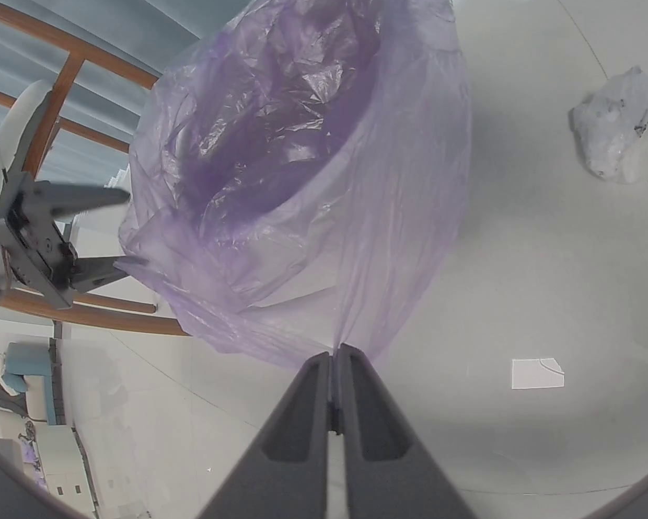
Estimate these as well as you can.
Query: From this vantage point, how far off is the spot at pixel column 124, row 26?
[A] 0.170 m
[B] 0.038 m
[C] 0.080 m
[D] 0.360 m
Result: D
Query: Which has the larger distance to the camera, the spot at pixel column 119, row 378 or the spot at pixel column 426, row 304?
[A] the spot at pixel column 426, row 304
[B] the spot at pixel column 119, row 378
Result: B
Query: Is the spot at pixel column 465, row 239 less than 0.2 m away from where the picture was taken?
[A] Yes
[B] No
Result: B
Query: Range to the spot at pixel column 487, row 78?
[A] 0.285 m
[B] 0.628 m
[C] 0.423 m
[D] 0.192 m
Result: A
